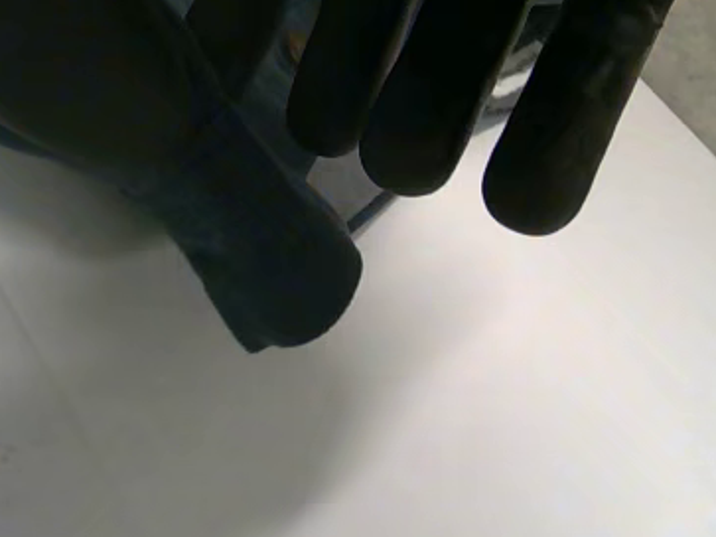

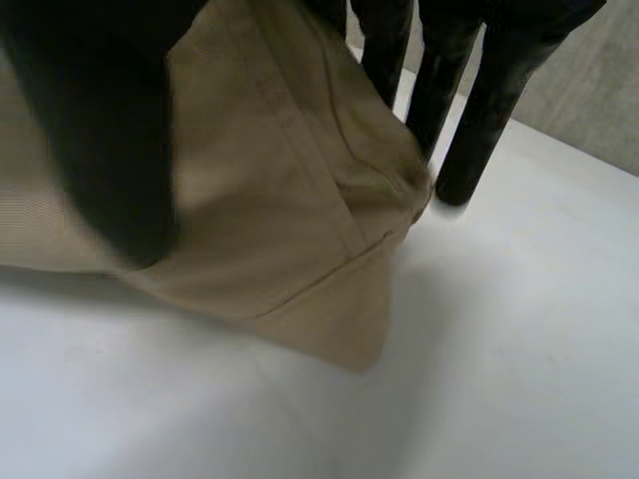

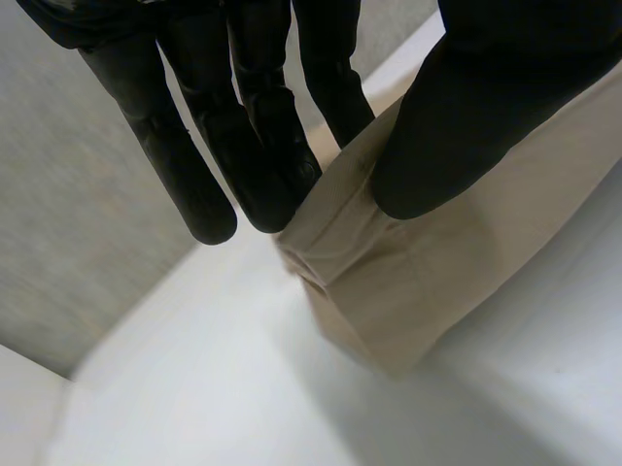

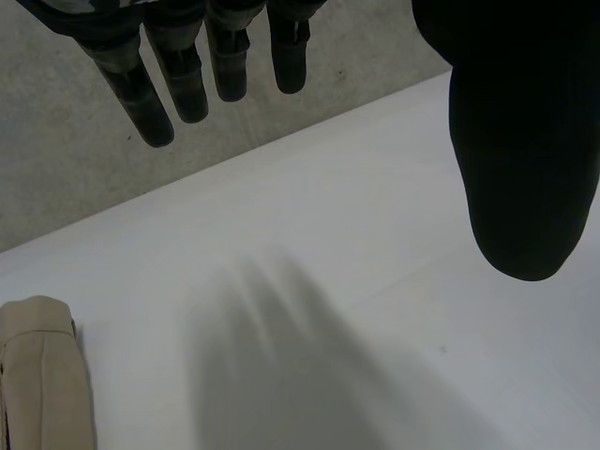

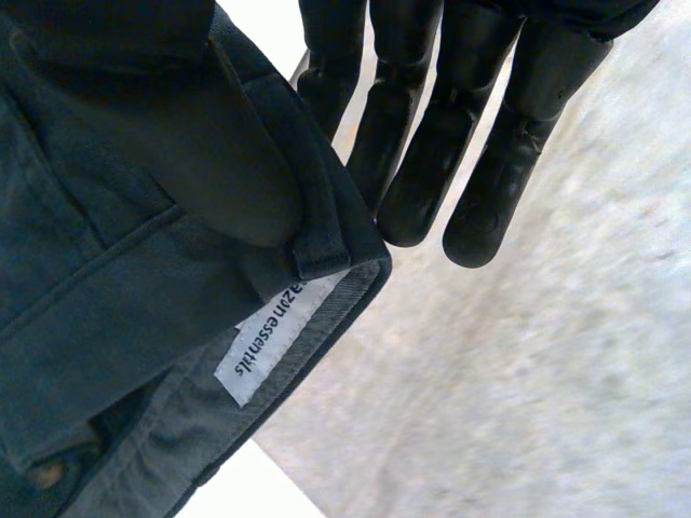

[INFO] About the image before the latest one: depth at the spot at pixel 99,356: 26.7 centimetres.
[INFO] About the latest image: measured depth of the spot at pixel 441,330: 64.6 centimetres.
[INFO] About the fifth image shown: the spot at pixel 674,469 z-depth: 48.1 centimetres.
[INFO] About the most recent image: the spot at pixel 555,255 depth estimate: 59.5 centimetres.
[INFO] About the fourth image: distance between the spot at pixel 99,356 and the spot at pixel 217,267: 11.2 centimetres.
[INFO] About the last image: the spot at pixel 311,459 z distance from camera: 69.6 centimetres.
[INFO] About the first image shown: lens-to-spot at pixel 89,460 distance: 14.8 centimetres.
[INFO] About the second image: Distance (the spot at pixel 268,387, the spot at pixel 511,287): 14.0 centimetres.
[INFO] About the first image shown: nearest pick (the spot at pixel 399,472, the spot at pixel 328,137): The spot at pixel 328,137.
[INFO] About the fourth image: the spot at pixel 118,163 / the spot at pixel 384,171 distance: 48.1 centimetres.
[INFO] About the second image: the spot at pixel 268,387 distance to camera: 12.5 centimetres.
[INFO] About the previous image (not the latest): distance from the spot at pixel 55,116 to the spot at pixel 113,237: 25.7 centimetres.
